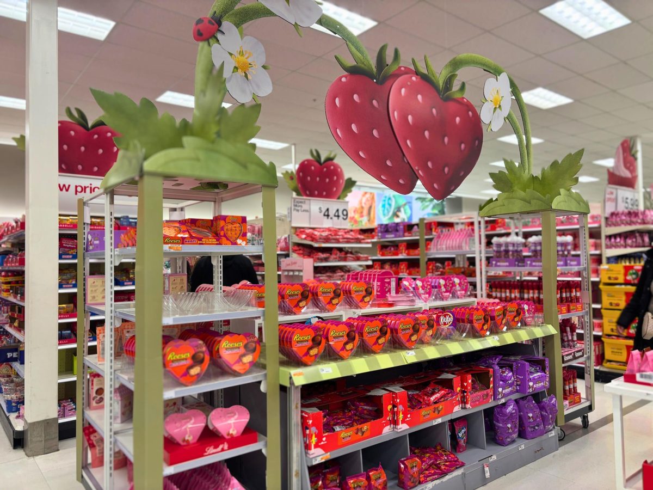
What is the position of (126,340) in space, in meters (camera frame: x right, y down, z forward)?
(-1.14, 0.54, 2.83)

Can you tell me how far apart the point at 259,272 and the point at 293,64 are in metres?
2.97

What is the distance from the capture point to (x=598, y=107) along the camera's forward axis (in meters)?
8.13

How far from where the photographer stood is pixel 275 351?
2.59 metres

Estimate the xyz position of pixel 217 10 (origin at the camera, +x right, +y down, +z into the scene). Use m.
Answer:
(-0.68, -1.45, 3.07)

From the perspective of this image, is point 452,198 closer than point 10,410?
No

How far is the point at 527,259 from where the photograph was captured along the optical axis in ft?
15.4

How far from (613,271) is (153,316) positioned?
19.9 feet

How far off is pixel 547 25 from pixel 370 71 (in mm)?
2603

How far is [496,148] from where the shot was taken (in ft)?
36.6

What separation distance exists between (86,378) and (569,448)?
12.0 feet

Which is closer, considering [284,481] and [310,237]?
[284,481]

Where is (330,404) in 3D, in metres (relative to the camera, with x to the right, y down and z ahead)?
(0.03, 1.01, 3.14)

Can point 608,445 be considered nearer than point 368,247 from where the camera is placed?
Yes

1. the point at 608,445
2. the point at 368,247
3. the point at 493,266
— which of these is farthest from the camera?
the point at 368,247

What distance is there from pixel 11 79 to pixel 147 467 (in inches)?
237

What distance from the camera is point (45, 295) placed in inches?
159

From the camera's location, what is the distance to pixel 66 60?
19.1ft

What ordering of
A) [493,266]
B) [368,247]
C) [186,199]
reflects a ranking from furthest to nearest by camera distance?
[368,247], [493,266], [186,199]

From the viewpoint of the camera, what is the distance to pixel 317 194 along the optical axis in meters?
7.95

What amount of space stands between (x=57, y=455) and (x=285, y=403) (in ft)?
8.12

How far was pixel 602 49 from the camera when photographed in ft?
19.4

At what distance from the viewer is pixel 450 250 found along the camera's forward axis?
6355 millimetres
